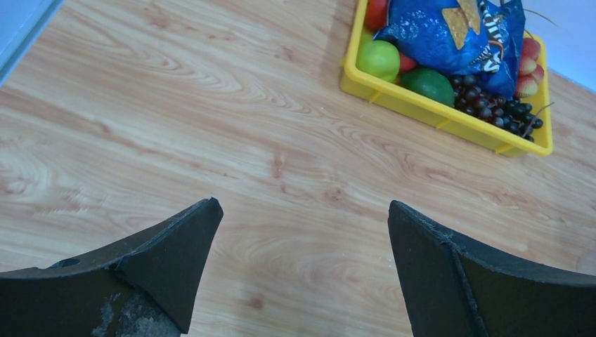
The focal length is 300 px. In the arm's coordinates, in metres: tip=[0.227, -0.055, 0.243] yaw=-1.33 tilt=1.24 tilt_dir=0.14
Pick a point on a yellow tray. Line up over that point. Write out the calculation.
Yellow tray: at (360, 84)
Where the gripper would land: (244, 247)
Offset right in the picture ≈ 0.144 m
Offset up in the picture ≈ 0.230 m
Picture right, in the arm's axes = (cos(yaw), sin(yaw)) = (cos(-1.33), sin(-1.33)) = (0.238, -0.971)
Picture up, in the arm's axes = (-sin(yaw), cos(yaw)) = (0.971, 0.238)
Move = offset right × picture right + offset up × picture up = 0.144 × (0.238, -0.971) + 0.230 × (0.971, 0.238) = (0.258, -0.085) m
Goal = tip + move = (0.227, -0.055) + (0.258, -0.085) = (0.485, -0.140) m
Length of the move = √(0.258² + (-0.085)²) = 0.272 m
Lined up before the move (within 0.02 m)? 0.272 ≥ 0.02, so no
